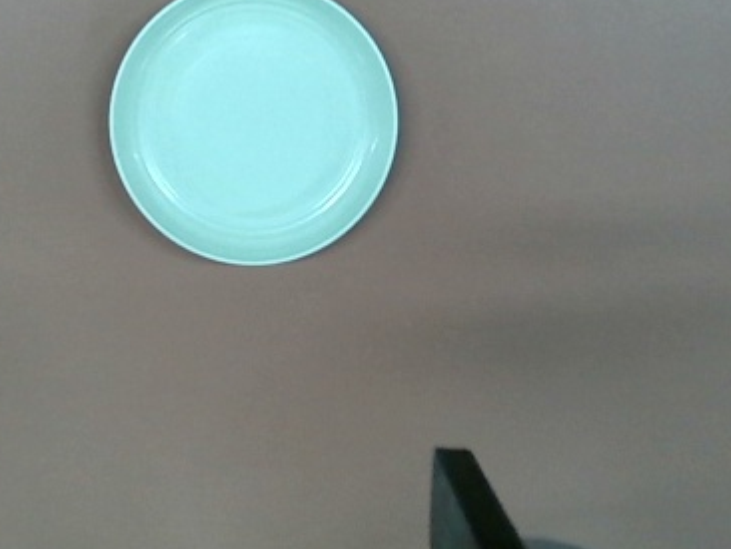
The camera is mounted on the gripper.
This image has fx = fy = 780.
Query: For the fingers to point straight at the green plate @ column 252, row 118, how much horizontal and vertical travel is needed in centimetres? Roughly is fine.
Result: 1 centimeter to the right, then 6 centimeters up
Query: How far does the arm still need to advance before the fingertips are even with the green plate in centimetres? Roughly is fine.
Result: 40 centimeters
